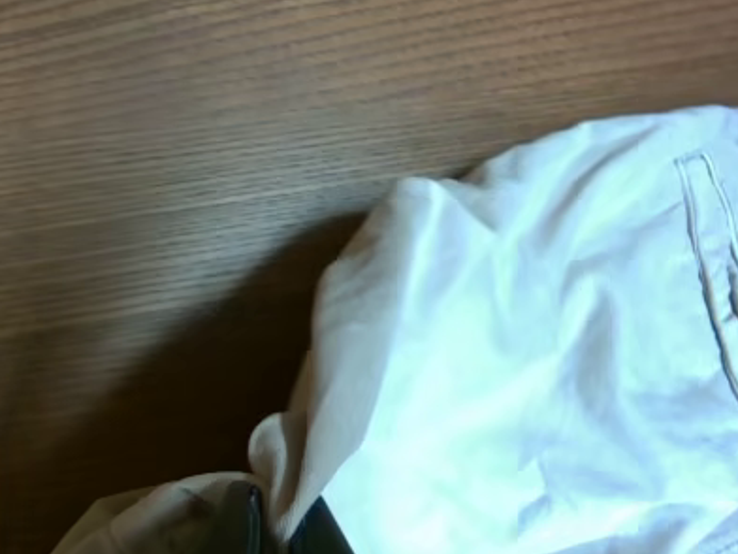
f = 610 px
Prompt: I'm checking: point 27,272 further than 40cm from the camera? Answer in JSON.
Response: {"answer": false}

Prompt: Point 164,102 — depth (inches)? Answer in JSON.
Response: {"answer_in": 10.4}

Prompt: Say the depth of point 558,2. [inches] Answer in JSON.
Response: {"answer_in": 13.0}

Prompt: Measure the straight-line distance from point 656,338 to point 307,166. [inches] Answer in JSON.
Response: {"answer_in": 7.4}

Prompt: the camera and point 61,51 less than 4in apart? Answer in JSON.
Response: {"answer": false}

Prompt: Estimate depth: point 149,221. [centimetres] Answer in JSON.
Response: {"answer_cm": 25.9}

